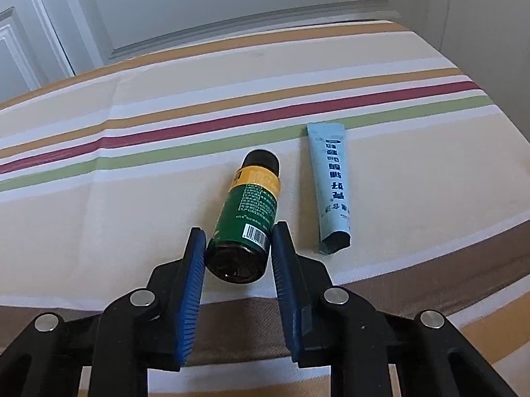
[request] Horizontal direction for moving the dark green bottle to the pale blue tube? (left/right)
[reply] right
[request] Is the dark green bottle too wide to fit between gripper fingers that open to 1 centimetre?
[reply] Yes
